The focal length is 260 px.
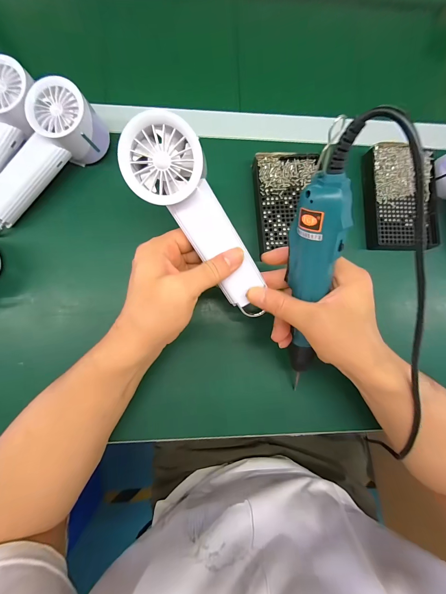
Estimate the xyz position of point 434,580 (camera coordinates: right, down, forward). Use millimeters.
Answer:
(187, 252, 228)

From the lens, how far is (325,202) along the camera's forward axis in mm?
187

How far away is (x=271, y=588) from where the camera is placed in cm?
23.2

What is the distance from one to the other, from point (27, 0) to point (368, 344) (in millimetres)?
1265

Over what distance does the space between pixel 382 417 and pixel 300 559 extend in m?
0.166

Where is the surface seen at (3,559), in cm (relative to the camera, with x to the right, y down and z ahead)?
(-18.3, 22.0, 21.5)

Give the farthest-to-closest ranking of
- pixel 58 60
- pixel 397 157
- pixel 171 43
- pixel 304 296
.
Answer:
pixel 171 43 > pixel 58 60 > pixel 397 157 > pixel 304 296

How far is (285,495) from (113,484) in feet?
3.067

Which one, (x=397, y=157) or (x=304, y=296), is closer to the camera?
(x=304, y=296)

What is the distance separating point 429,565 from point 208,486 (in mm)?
247

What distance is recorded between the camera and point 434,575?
23.3cm

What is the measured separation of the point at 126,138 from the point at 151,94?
1.181 meters

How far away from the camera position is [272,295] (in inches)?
9.17

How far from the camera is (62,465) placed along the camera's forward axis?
0.231 meters

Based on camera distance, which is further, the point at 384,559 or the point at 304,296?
the point at 384,559

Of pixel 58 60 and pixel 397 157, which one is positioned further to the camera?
pixel 58 60

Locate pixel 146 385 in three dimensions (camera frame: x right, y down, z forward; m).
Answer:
(-0.096, 0.112, 0.324)

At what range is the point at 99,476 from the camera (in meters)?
0.943

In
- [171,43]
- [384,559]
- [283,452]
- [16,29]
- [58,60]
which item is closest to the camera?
[384,559]

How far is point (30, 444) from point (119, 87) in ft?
4.209

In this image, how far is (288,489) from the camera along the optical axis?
1.121ft

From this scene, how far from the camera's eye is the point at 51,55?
866 mm

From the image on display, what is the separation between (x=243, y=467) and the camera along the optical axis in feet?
1.304
